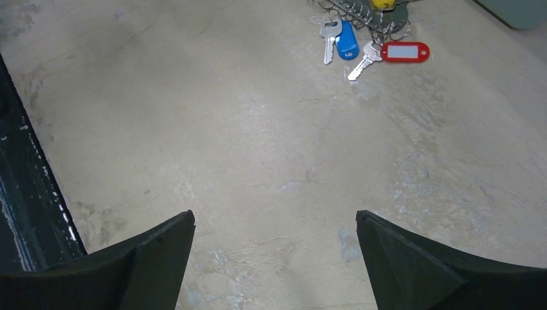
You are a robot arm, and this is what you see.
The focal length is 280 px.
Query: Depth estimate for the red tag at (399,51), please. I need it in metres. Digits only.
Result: 0.291
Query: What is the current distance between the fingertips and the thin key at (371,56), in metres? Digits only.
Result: 0.227
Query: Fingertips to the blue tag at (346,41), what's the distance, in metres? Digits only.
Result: 0.232
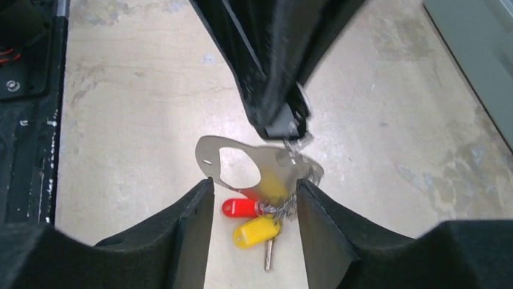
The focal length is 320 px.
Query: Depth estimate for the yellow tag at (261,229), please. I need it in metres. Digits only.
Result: 0.298
